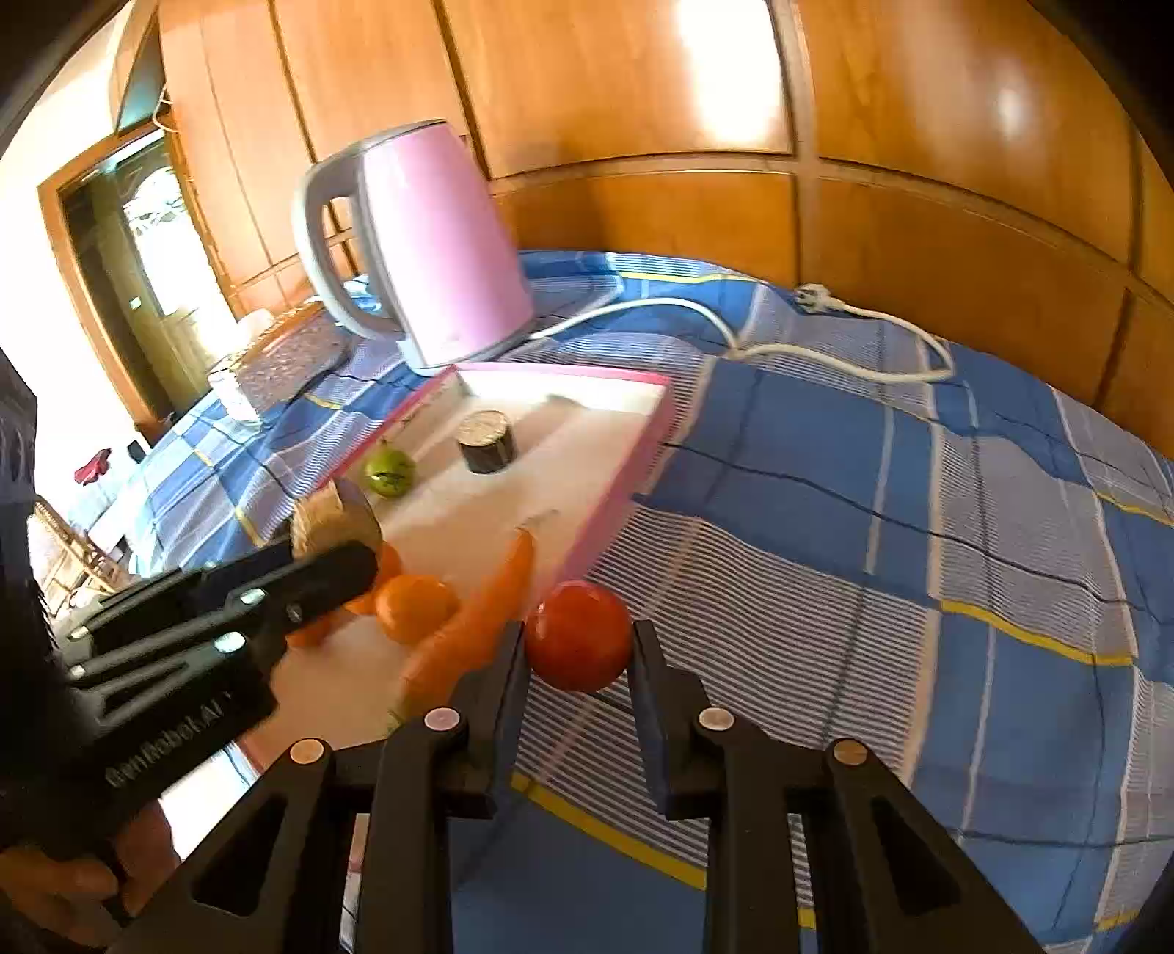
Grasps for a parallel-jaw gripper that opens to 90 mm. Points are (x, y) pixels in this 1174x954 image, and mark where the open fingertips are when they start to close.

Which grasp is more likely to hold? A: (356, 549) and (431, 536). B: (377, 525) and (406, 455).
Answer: B

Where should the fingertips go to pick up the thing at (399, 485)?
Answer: [[365, 524], [439, 456]]

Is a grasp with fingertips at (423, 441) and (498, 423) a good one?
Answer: No

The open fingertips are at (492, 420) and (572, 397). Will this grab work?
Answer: No

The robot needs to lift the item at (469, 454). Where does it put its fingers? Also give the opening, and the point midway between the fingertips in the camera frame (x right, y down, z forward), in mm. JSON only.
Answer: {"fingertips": [[451, 470], [531, 436]], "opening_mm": 55, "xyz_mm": [-55, -37, 282]}

